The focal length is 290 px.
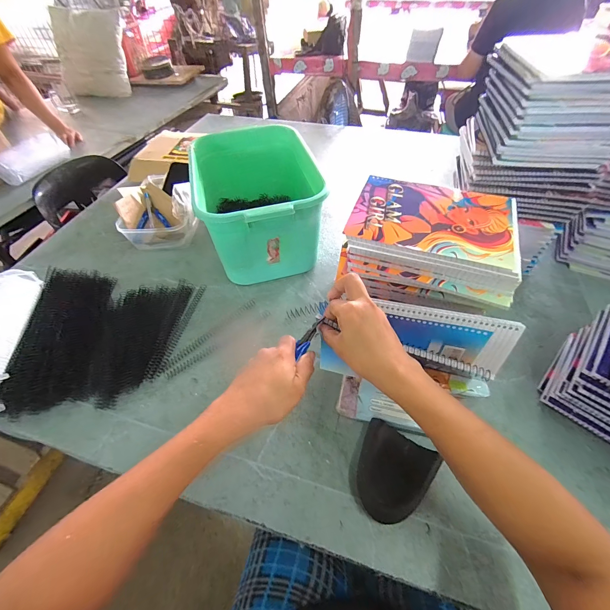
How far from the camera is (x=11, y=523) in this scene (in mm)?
1075

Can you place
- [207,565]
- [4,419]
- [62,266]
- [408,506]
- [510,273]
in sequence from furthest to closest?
[207,565]
[62,266]
[4,419]
[408,506]
[510,273]

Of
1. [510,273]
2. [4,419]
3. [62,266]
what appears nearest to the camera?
[510,273]

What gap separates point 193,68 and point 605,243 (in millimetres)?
2736

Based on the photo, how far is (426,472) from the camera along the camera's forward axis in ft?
1.238

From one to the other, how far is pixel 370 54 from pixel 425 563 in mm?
2309

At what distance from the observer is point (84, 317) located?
565mm

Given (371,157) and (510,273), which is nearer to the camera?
(510,273)

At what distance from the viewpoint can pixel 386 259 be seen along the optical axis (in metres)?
0.377

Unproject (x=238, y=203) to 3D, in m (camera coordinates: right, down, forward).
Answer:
(-0.178, -0.272, 0.790)

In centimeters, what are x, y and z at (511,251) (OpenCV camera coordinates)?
(23.7, -6.1, 33.7)

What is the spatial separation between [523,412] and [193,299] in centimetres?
61.4

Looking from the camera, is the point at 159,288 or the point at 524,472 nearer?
the point at 524,472

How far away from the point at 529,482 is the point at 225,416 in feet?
0.865

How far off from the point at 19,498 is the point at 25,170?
1.298m

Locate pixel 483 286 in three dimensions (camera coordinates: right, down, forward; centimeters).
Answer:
(21.2, -2.2, 34.8)

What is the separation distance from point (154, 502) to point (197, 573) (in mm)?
1172

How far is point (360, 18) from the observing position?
163.8cm

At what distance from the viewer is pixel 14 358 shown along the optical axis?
48.5 centimetres

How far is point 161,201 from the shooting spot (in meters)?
0.756

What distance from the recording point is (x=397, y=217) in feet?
1.262

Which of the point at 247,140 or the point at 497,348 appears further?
the point at 247,140

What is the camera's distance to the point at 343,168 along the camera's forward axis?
41.72 inches
